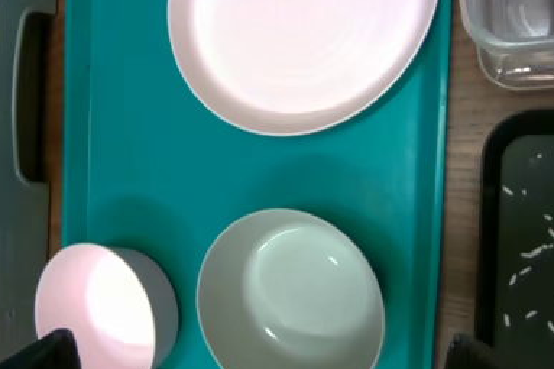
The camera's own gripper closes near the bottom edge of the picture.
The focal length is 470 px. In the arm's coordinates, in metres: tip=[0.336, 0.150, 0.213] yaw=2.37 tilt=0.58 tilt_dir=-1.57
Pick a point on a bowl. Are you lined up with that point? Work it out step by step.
Bowl: at (292, 306)
Going straight down, the gripper lands at: (405, 232)
Offset right in the image ≈ -0.072 m
Offset up in the image ≈ -0.053 m
Image right, in the arm's axes = (cos(yaw), sin(yaw)) = (cos(2.37), sin(2.37)) = (-0.717, 0.697)
Image up, in the arm's axes = (-sin(yaw), cos(yaw)) = (-0.697, -0.717)
Move = offset right · image right + offset up · image up = -0.072 · (-0.717, 0.697) + (-0.053) · (-0.697, -0.717) = (0.089, -0.012) m
New position = tip + move = (0.336, 0.150) + (0.089, -0.012) = (0.425, 0.138) m
Distance to move = √(0.089² + (-0.012)²) = 0.090 m
Lined up (within 0.02 m)? 0.090 ≥ 0.02, so no
